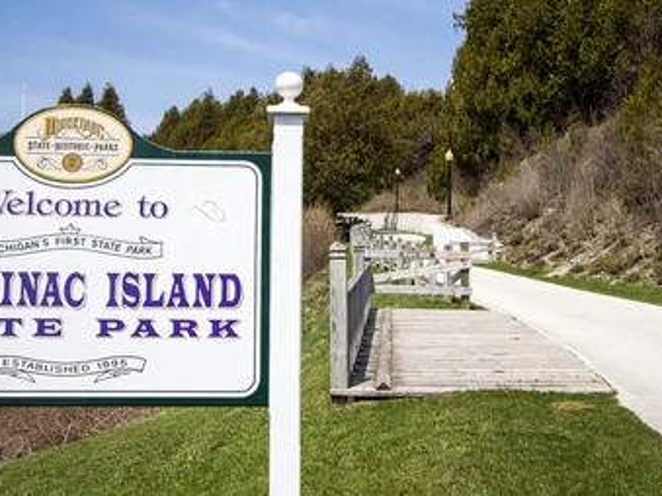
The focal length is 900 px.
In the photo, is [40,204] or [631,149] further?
[631,149]

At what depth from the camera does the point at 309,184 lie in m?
48.2

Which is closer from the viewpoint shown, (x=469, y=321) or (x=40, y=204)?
(x=40, y=204)

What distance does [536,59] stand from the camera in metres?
42.9

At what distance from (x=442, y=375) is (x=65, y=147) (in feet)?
23.8

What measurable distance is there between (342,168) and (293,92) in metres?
44.3

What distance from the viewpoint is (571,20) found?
4071 centimetres

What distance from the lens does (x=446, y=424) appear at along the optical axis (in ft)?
26.8

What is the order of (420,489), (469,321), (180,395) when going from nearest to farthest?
(180,395) → (420,489) → (469,321)

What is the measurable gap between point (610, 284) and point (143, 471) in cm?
1764

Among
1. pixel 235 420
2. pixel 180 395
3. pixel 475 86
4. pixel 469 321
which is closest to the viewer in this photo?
pixel 180 395

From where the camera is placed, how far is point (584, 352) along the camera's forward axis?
39.8ft

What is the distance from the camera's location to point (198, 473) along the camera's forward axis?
873cm

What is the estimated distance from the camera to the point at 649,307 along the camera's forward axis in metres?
18.3

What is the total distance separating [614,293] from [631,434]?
49.6 feet

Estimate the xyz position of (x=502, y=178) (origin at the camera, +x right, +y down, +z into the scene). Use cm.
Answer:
(847, -342, 4440)

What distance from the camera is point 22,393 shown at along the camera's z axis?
11.8ft

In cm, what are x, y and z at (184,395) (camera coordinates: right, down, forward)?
(-58, 58, 360)

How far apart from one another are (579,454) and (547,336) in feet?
21.4

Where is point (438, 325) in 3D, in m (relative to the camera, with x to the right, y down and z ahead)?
(1.77, 1.27, 14.86)

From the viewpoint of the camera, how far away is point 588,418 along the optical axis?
8.24m

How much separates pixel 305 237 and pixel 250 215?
27.5m

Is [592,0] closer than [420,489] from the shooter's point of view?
No
